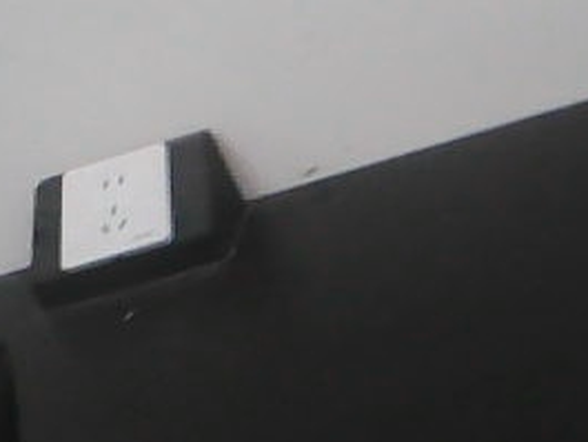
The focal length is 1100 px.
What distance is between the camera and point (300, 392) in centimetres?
58.8

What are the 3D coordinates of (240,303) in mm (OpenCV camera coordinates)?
(-33, 52, 700)

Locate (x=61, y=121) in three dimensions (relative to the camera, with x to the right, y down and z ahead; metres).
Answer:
(-0.173, -0.075, 0.826)

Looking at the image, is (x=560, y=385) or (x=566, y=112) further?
(x=566, y=112)

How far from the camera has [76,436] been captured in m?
0.64

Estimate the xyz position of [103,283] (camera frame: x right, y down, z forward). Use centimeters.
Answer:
(-13.3, 4.3, 78.3)

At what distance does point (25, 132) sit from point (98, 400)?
0.849ft

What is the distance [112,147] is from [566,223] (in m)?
0.36

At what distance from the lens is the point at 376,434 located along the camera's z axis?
53.3cm

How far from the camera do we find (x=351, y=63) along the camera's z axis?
777 millimetres

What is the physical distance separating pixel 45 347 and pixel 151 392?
0.13m

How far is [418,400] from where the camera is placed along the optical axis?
0.54 metres

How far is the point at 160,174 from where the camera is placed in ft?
2.62

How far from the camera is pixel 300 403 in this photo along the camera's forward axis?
22.83 inches

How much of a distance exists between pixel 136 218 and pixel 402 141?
20.0 cm

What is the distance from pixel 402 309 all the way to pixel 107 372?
0.19 meters

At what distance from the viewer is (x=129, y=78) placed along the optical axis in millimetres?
803

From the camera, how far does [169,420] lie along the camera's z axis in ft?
2.01

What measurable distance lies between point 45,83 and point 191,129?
11.2 centimetres

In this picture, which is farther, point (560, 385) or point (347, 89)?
point (347, 89)
